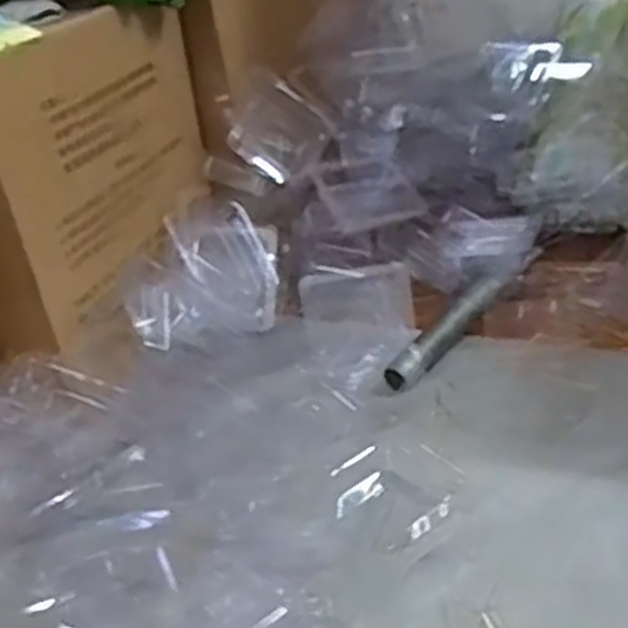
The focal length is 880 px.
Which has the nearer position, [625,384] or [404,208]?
[625,384]

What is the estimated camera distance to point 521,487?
58.6cm

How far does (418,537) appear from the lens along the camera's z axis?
0.550 metres

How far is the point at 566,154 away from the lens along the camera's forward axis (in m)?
0.903

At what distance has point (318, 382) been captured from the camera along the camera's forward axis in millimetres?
721

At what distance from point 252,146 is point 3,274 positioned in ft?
0.882

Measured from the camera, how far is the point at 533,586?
500mm

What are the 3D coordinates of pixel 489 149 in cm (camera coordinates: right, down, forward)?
(17.9, -16.0, 91.5)

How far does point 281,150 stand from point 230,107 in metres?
0.060

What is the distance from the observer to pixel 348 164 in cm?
86.1

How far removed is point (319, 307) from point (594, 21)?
16.07 inches

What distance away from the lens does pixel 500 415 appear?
658mm

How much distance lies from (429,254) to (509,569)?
363 mm

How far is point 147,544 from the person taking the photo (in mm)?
556

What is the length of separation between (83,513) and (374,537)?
19.7 cm

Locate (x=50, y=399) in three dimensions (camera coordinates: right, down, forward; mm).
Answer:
(-182, 61, 612)

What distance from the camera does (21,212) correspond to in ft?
2.122

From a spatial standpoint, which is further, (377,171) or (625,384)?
(377,171)

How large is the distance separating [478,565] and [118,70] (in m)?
0.494

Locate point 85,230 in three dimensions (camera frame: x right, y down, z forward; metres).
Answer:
(-0.180, -0.062, 0.720)
